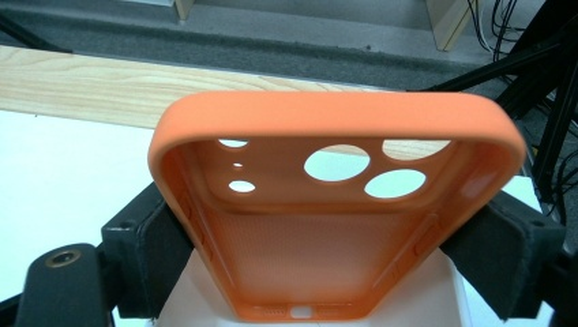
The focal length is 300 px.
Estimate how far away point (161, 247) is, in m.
0.072
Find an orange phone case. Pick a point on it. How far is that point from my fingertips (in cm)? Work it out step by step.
Where the fingertips would meet: pixel (312, 180), depth ~ 11.2 cm
Orange phone case: pixel (310, 241), depth ~ 9.6 cm
Ahead = object depth - fingertip depth = 9.6 - 11.2 = -1.6 cm
Right of the fingertips ~ -0.2 cm
Down from the fingertips ~ 1.9 cm
Total distance = sqrt(ahead**2 + right**2 + down**2) = sqrt((-1.6)**2 + (-0.2)**2 + 1.9**2) = 2.5 cm
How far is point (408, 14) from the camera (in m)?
1.444
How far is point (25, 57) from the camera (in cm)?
30.4
